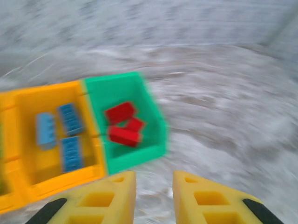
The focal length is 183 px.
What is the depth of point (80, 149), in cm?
33.3
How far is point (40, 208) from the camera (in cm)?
29.6
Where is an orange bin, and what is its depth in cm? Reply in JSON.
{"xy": [56, 181], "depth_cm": 28.1}
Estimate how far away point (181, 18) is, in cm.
54.1
